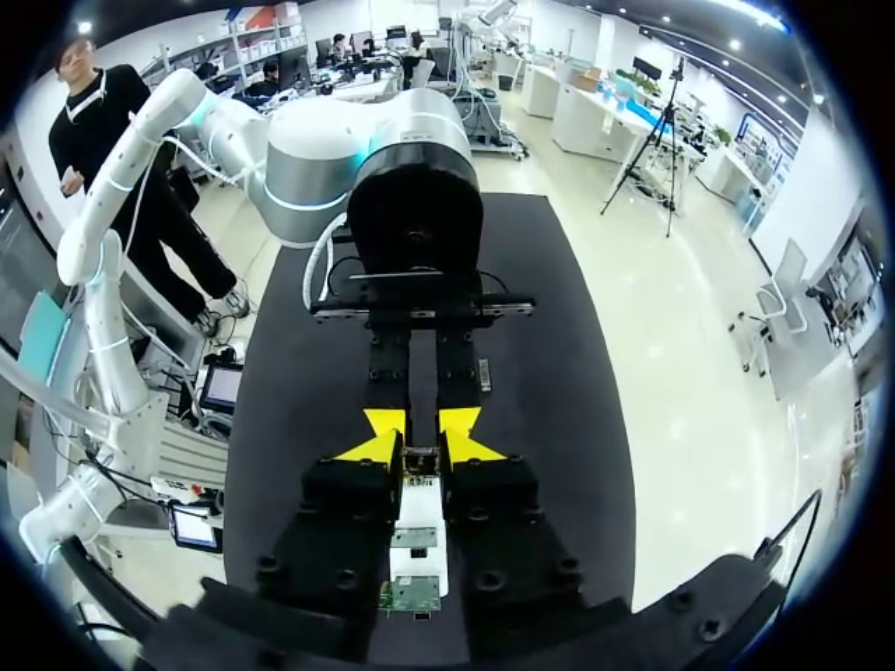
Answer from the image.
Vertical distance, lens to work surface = 44cm
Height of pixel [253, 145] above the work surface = 33cm
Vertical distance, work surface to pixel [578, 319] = 0cm
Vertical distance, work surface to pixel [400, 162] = 38cm
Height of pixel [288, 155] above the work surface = 34cm
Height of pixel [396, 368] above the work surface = 30cm
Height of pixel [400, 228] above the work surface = 35cm
